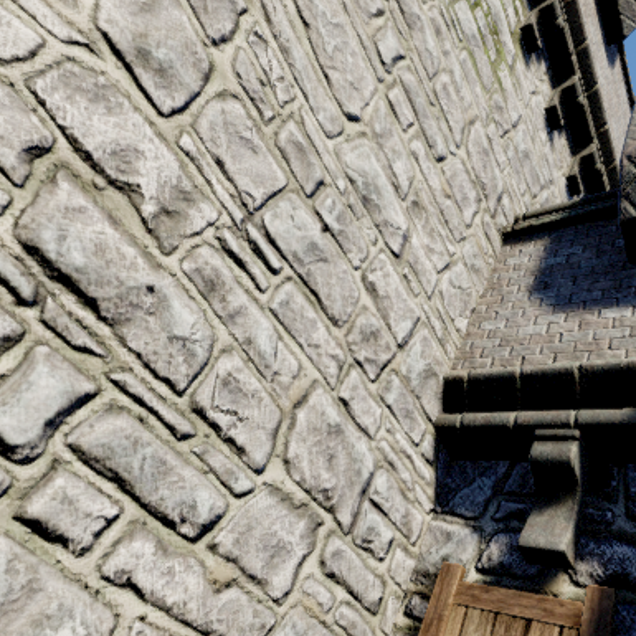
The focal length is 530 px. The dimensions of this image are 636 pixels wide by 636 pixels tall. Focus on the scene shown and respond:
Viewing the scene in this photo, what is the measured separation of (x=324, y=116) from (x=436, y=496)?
9.44 ft

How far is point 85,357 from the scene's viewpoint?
7.58 feet

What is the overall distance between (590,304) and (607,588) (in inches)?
88.9

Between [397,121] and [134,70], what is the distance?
7.16 feet

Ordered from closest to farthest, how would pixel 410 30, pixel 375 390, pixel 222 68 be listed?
1. pixel 222 68
2. pixel 375 390
3. pixel 410 30

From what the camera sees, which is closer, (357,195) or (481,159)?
(357,195)

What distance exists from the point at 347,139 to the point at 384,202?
0.50m

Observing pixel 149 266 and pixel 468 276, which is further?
pixel 468 276

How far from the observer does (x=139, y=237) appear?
101 inches

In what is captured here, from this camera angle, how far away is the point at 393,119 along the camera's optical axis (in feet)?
14.0

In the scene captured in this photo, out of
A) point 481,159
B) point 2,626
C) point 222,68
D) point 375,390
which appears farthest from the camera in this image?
point 481,159

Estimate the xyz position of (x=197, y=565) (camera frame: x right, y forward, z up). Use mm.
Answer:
(-560, 2483, -1179)

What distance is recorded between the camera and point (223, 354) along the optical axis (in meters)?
2.79

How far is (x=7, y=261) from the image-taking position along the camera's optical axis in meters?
2.19

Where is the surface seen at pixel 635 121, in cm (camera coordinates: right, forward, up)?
(286, 463, 176)

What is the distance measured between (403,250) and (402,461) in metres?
1.62

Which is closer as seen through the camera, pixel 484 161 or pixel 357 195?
pixel 357 195

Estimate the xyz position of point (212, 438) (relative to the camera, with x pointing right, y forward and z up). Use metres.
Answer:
(-0.50, 2.66, -0.61)

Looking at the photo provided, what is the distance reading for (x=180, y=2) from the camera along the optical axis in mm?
2959

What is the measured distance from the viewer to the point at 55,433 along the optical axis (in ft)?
7.14

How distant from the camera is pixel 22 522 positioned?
2042 mm

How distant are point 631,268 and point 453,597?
3014mm

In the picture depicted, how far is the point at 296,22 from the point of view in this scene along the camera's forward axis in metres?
3.58
